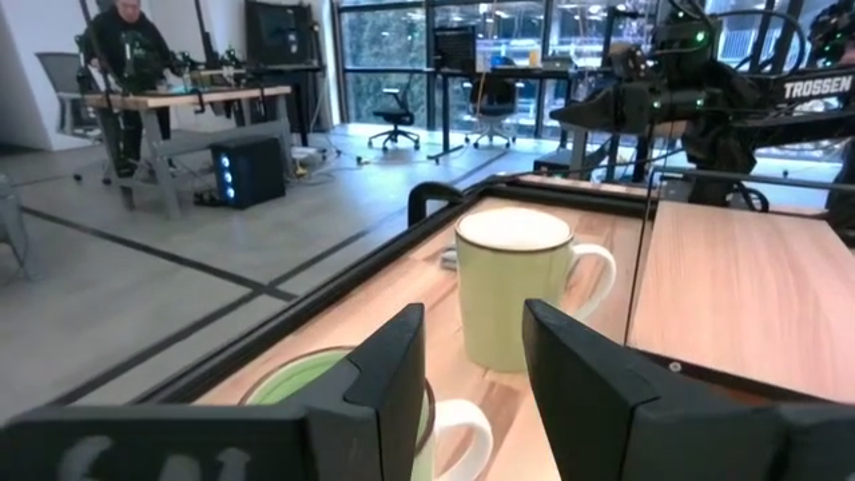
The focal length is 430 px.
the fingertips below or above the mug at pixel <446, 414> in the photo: above
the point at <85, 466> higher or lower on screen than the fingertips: lower
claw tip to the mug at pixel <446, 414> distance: 11.6 cm
